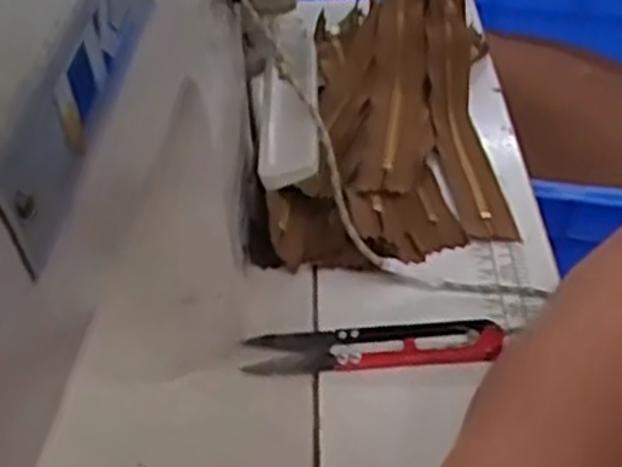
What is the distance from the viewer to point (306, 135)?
37.5 cm

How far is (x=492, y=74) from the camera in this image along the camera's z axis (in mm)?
532

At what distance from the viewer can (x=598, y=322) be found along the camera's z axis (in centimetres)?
31.2

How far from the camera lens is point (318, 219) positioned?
0.432m

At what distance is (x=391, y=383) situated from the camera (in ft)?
1.196

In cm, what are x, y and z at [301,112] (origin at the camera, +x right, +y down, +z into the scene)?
(-0.4, -4.9, 37.9)

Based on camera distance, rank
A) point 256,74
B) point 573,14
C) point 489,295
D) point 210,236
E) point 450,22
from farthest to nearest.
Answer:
1. point 573,14
2. point 450,22
3. point 256,74
4. point 489,295
5. point 210,236

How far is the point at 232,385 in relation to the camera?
0.367 metres

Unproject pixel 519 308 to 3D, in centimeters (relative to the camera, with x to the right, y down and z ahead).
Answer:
(9.1, 3.3, 39.3)

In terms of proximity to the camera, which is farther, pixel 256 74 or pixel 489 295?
pixel 256 74

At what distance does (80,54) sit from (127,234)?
137 mm

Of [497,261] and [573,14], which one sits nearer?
[497,261]

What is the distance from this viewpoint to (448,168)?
1.525 feet

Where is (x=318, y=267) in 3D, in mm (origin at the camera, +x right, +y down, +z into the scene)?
(4, 16, 417)

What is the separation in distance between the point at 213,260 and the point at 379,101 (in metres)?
0.173

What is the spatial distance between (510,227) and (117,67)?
0.268m

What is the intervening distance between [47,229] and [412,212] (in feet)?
0.930

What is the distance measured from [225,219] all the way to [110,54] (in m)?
0.155

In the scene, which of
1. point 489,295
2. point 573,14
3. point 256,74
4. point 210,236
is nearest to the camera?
point 210,236

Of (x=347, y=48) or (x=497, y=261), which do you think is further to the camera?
(x=347, y=48)

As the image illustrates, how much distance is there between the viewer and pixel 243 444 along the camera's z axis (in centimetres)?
34.8

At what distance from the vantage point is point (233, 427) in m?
0.353
